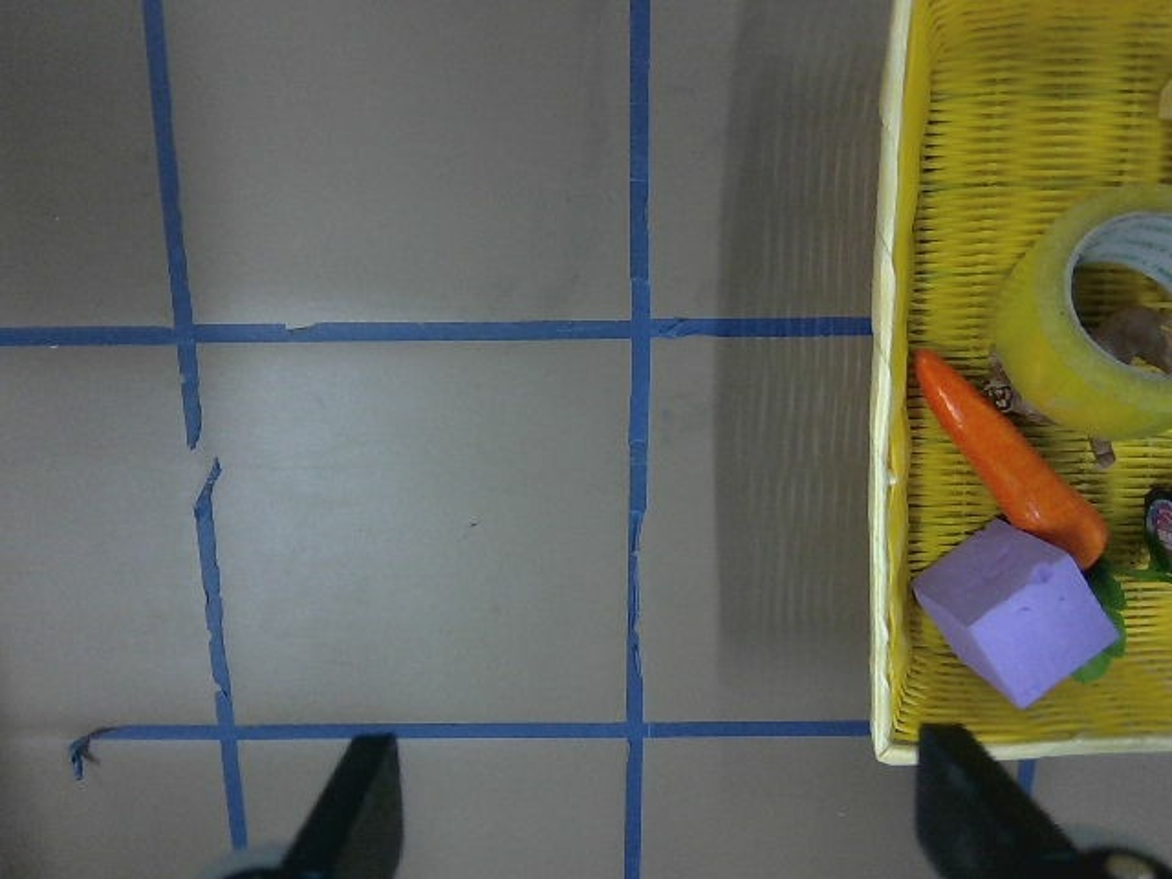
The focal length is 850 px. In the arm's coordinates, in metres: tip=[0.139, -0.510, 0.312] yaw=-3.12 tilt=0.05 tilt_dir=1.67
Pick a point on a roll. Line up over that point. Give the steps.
Roll: at (1088, 392)
Going straight down, the gripper lands at: (613, 459)
Error right in the picture ≈ 0.208 m
Error up in the picture ≈ 0.040 m
Picture right, in the arm's axes = (cos(yaw), sin(yaw)) = (cos(-3.12), sin(-3.12)) = (-1.000, -0.022)
Picture up, in the arm's axes = (-sin(yaw), cos(yaw)) = (0.022, -1.000)
Move = error right × picture right + error up × picture up = 0.208 × (-1.000, -0.022) + 0.040 × (0.022, -1.000) = (-0.207, -0.045) m
Target = tip + move = (0.139, -0.510) + (-0.207, -0.045) = (-0.068, -0.555) m
Distance to move = √((-0.207)² + (-0.045)²) = 0.212 m
Lined up before moving (within 0.02 m)? 0.212 ≥ 0.02, so no
